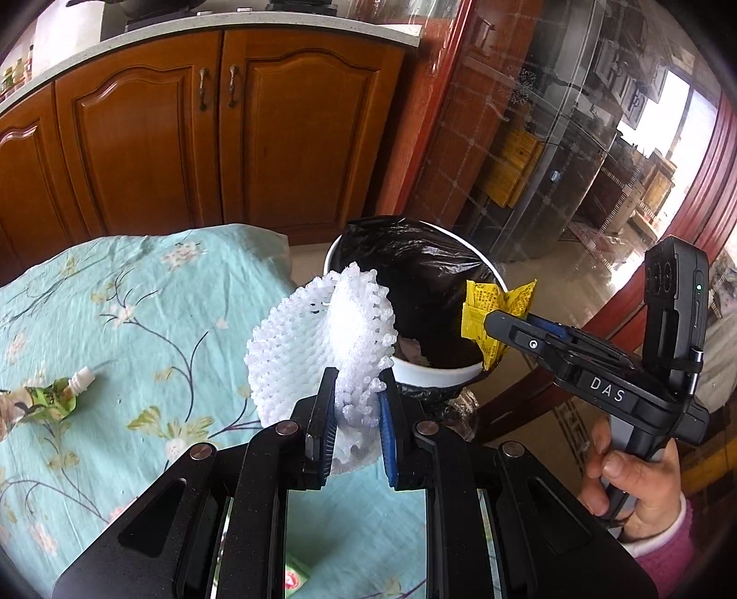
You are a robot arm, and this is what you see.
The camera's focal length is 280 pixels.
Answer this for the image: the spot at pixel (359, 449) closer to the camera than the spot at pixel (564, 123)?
yes
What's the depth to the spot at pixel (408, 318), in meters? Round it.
0.39m
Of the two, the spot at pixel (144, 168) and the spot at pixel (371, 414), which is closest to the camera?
the spot at pixel (371, 414)
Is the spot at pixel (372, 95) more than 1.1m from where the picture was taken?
no
